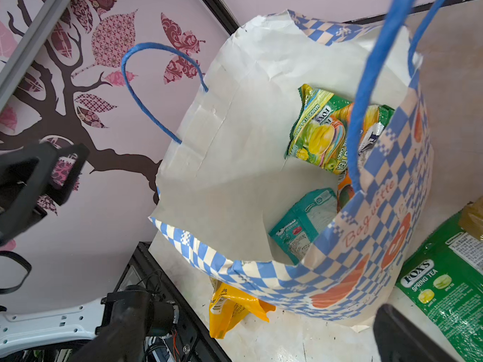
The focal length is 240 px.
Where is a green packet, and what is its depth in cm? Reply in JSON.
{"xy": [307, 218], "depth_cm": 41.6}
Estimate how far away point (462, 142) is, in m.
0.340
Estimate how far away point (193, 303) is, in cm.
53.4
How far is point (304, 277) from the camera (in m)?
0.141
